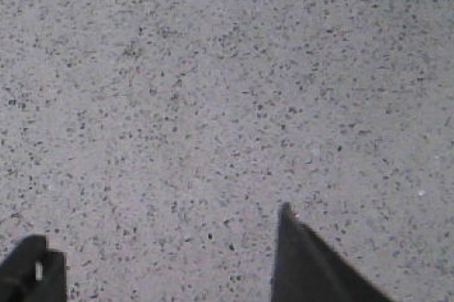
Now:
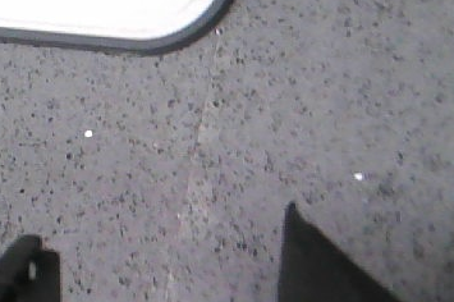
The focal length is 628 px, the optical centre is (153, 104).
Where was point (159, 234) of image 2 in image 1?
out of view
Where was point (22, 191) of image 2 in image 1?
out of view
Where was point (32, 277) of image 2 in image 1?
on the gripper
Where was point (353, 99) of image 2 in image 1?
out of view
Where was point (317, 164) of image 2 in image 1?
[77, 40]
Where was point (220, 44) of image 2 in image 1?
out of view
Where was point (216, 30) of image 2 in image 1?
out of view
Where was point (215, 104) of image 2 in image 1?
out of view
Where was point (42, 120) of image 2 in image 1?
out of view
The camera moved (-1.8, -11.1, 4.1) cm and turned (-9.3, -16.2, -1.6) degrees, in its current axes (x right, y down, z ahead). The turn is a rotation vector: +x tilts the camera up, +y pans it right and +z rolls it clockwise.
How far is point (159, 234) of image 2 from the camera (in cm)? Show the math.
Same point in image 1: out of view, so can't triangulate
Estimated depth ≈ 27.9 cm
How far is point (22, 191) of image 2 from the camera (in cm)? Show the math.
Same point in image 1: out of view, so can't triangulate
Estimated depth ≈ 30.5 cm
